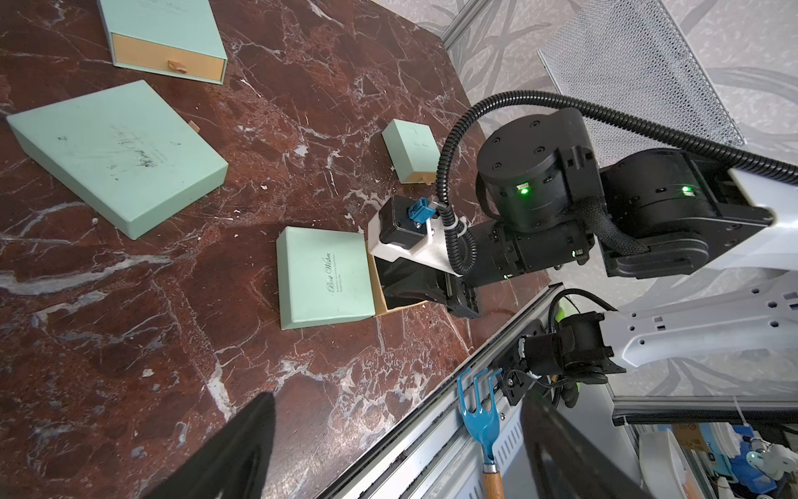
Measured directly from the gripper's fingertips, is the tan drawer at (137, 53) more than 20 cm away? yes
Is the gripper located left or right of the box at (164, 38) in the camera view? right
